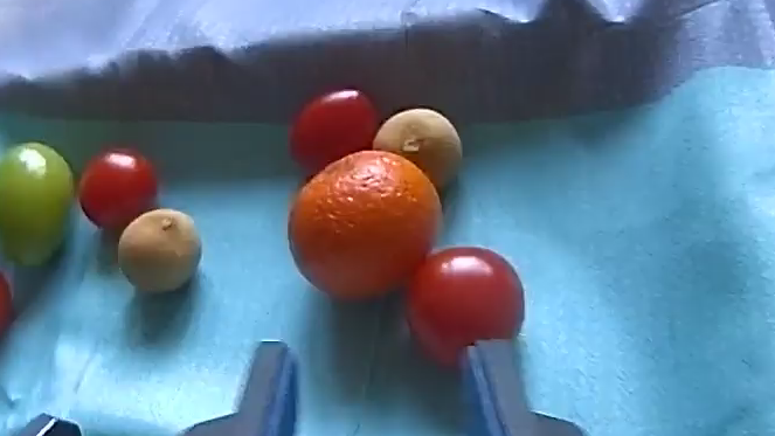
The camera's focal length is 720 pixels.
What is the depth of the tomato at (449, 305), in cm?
18.0
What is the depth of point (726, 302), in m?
0.159
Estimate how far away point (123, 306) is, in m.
0.220
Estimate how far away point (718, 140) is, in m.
0.181
